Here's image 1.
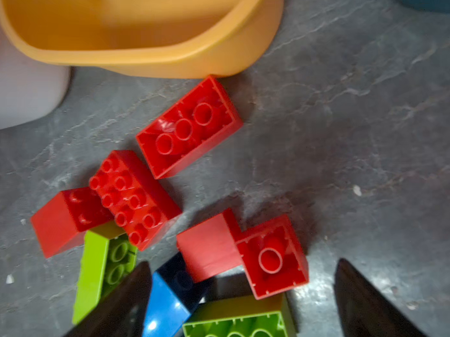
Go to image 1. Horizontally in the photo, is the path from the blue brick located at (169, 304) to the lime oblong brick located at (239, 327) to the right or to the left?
Right.
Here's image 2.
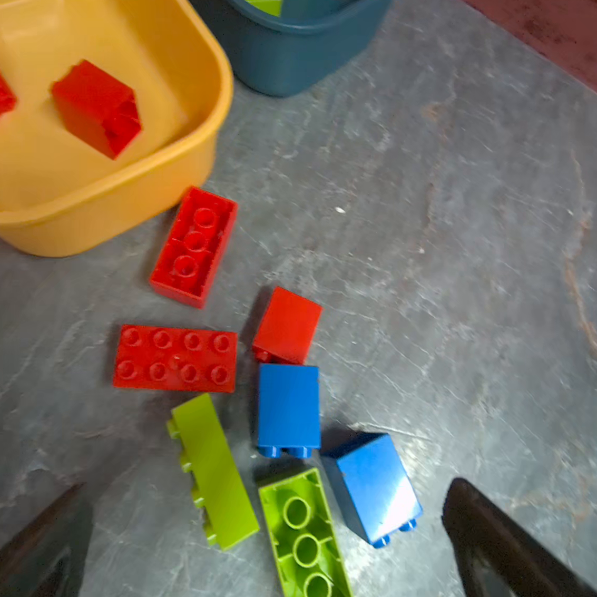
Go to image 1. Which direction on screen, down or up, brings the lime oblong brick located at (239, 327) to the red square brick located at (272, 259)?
Up.
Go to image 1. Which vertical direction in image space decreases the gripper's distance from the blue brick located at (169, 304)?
Down.
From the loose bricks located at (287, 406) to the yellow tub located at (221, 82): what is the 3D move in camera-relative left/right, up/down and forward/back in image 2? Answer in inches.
1.4 in to the left, then 6.4 in up, then 0.5 in forward.
